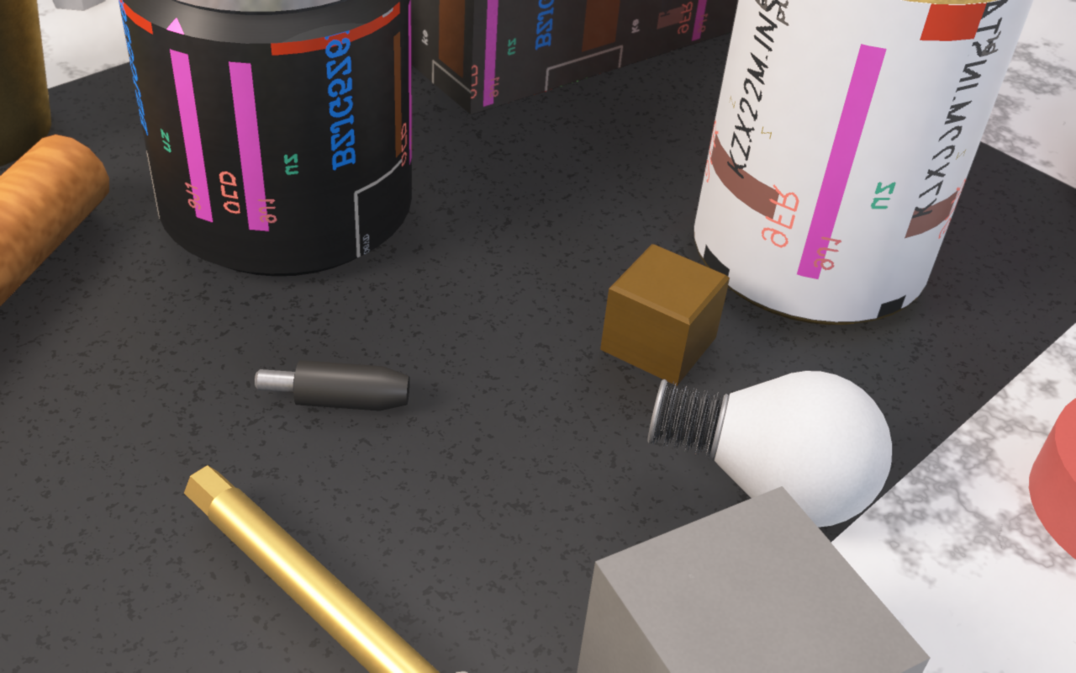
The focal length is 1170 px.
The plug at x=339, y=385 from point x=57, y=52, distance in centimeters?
about 21.9 cm
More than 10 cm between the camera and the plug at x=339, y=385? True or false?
true
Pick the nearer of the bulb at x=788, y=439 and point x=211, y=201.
the bulb at x=788, y=439
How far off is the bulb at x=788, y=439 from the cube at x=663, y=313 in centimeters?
about 5.7 cm
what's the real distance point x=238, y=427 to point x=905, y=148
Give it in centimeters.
about 18.7 cm
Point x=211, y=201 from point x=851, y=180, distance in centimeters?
about 17.5 cm
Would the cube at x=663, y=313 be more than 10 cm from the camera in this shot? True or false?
true
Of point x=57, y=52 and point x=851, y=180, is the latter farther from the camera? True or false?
false
